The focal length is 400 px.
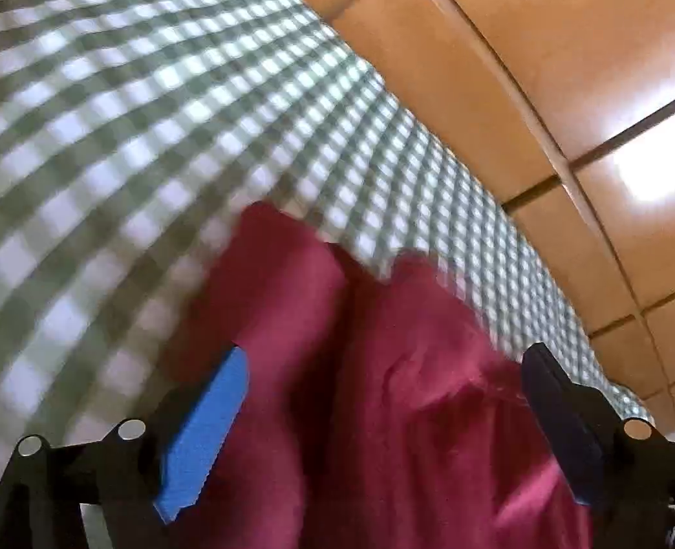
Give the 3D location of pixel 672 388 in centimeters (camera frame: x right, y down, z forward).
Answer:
(90.5, 33.9, 79.0)

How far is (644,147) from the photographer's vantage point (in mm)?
446

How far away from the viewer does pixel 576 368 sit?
0.534m

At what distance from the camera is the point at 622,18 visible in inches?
13.33

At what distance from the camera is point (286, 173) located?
0.248m

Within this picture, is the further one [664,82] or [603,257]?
[603,257]

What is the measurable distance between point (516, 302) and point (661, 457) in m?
0.430

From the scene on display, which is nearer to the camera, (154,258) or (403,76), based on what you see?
(154,258)

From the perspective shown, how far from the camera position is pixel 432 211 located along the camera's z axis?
0.390m

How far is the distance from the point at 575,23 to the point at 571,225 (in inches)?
12.75

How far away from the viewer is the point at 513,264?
50.0 centimetres

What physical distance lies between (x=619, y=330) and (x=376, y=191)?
2.299 feet

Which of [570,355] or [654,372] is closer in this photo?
[570,355]

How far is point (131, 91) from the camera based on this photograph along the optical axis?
177mm

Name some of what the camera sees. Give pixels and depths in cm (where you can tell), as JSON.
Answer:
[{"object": "crimson garment", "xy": [386, 427]}, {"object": "green-and-white checked sheet", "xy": [63, 104], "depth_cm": 14.1}, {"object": "glossy wooden wardrobe", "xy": [613, 7], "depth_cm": 33.4}]

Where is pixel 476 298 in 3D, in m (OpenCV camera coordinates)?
(0.137, 0.025, 0.380)

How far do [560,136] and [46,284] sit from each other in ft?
1.923

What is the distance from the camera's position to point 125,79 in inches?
6.89
